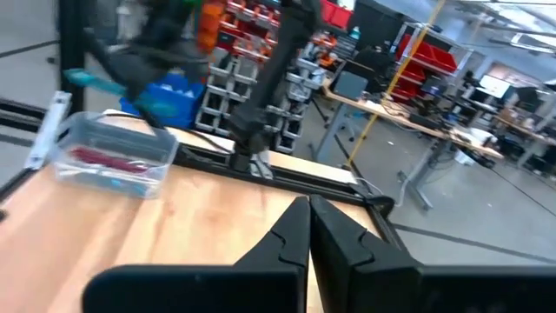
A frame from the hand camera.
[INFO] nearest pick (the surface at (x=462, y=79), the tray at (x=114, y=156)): the tray at (x=114, y=156)
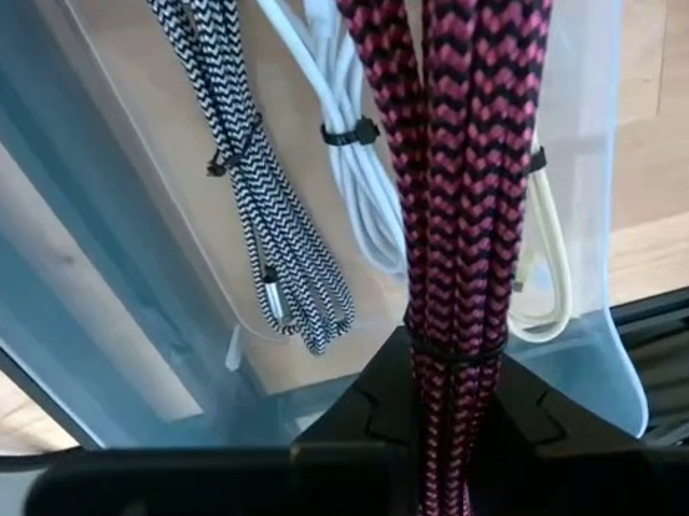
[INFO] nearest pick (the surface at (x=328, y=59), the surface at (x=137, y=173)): the surface at (x=328, y=59)
